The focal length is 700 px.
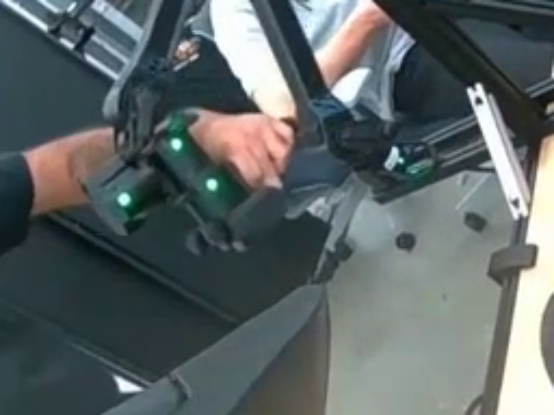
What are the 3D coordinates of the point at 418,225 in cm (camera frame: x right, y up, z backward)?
(51.3, -6.7, -247.6)

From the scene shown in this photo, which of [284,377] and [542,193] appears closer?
[284,377]

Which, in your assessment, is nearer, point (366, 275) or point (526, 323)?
point (526, 323)

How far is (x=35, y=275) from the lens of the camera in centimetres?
231.7

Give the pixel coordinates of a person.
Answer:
(230, 46)

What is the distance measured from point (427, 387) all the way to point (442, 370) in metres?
0.07

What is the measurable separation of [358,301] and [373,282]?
0.09 metres

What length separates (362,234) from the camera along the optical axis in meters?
2.77

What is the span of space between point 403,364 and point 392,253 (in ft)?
1.66

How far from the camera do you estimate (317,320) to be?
0.307 ft

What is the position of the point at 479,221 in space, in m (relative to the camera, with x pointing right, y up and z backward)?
(0.653, -0.046, -2.185)

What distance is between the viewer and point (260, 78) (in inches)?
63.47

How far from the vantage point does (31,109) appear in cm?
233.8

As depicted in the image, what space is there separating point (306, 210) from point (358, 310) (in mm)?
478

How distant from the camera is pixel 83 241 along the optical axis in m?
2.40

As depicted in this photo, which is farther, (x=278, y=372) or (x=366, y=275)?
(x=366, y=275)

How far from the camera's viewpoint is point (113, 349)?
238.6cm

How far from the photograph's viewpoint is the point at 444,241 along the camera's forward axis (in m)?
2.29
